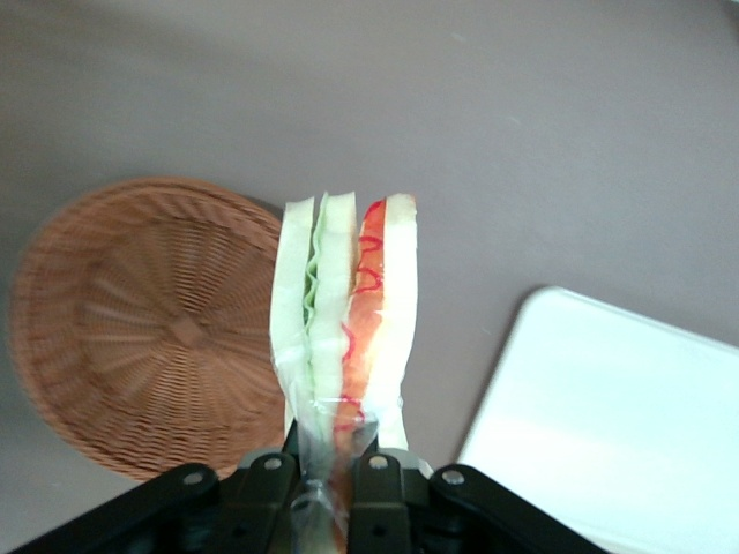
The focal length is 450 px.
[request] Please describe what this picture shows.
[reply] A black gripper holds a sandwich in clear wrapping above a grey surface, with a round woven basket on the left and a white, round-cornered object on the right.
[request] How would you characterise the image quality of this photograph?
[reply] The image is somewhat soft and grainy, with a bright glare on the right side.
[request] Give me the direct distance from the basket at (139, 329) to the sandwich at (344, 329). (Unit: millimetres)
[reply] about 392 millimeters
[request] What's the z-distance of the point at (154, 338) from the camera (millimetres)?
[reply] about 449 millimeters
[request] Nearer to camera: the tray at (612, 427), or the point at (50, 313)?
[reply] the point at (50, 313)
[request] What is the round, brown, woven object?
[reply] A wicker basket
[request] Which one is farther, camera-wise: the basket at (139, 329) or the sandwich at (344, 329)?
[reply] the basket
